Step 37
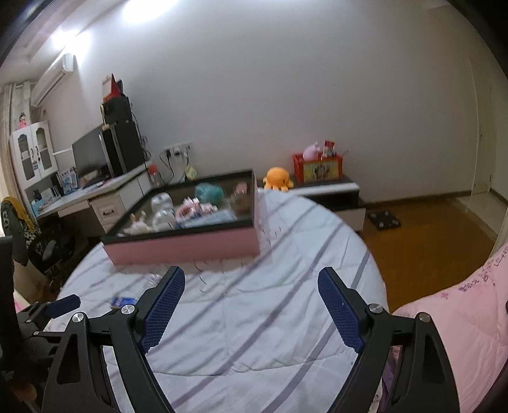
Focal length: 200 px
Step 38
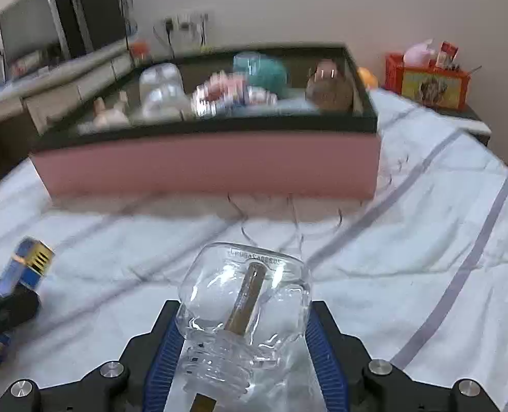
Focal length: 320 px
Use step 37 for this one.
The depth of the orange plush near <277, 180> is 119.7cm.
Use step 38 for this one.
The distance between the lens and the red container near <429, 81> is 102.0cm.
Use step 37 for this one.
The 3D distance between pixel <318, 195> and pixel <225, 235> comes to 100.7cm.
